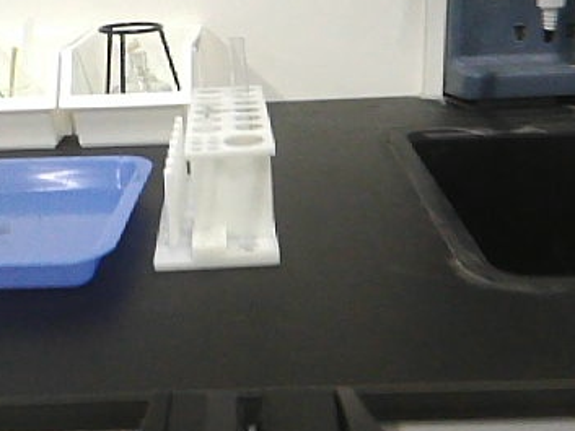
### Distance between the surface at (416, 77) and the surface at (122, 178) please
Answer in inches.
20.8 inches

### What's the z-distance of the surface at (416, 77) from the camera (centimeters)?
115.6 centimeters

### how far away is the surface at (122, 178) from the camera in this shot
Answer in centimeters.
78.8 centimeters

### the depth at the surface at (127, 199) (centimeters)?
68.2 centimeters

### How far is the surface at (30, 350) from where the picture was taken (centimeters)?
51.0 centimeters

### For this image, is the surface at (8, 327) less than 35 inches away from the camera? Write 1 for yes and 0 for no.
1

